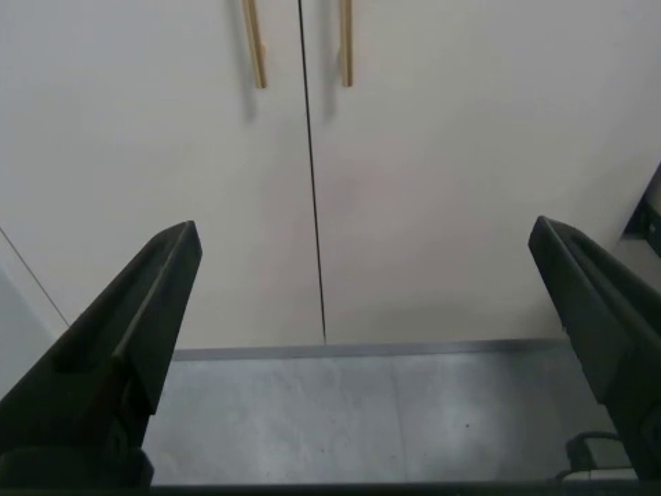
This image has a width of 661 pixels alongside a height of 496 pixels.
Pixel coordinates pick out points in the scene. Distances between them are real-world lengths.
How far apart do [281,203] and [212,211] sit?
88 mm

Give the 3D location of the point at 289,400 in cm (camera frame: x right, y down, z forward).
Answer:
(-7.7, 28.8, 84.2)

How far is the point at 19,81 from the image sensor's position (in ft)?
1.453

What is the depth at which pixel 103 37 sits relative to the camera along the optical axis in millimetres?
418

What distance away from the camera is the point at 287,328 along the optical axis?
75.1cm

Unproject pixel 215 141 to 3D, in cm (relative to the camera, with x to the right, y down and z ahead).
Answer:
(-12.8, -11.8, 50.0)

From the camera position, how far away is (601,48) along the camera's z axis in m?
0.442

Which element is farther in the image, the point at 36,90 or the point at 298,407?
the point at 298,407

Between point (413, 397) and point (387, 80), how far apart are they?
0.596 m

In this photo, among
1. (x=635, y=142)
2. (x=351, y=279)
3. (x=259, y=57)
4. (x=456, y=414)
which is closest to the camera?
(x=259, y=57)

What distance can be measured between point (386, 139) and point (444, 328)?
0.390 metres

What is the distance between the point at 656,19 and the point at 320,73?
0.328 meters

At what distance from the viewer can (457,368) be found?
874mm

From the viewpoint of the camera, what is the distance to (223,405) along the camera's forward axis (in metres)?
0.837

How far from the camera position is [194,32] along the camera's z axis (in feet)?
1.375

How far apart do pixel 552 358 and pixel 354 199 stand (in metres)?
0.590

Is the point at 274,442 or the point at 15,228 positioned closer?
the point at 15,228

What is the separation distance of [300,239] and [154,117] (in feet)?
0.767

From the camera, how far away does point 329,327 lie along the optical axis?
75.4cm

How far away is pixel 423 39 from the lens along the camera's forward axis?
0.432 metres

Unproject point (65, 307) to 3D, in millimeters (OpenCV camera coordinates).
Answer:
(-403, 91, 678)

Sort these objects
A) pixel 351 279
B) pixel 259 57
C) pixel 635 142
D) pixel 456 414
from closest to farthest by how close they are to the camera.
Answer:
pixel 259 57
pixel 635 142
pixel 351 279
pixel 456 414

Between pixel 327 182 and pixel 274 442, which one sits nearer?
pixel 327 182
